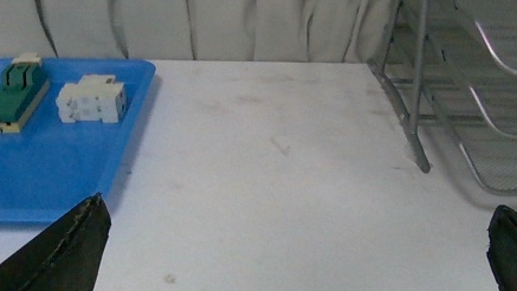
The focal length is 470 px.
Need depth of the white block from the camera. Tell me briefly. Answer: About 22.8 inches.
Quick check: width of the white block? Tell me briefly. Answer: Probably around 3.3 inches.
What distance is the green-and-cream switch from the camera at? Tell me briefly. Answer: Somewhere near 23.6 inches.
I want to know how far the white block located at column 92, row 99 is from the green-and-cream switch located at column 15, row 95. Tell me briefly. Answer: About 4.3 inches apart.
